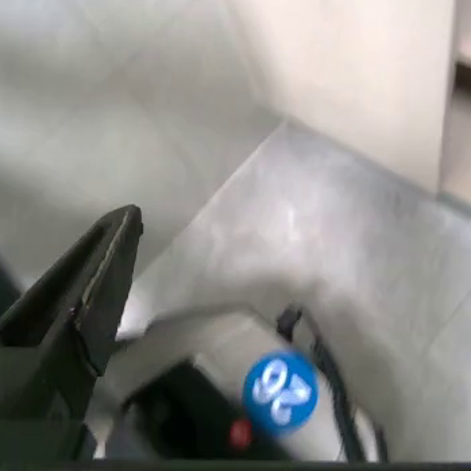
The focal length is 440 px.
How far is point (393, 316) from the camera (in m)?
0.80
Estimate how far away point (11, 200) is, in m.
0.69
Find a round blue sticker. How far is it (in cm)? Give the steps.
Position in the image: (281, 383)
Edge pixels: (253, 420), (310, 363)
Span in the image = sqrt((310 - 253)^2 + (420 - 363)^2) = 81 px
Physical span: about 10.0 cm
Distance from the camera = focal length * physical span / span in the image = 440 * 10.0 / 81 = 54.3 cm
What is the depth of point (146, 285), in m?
1.01
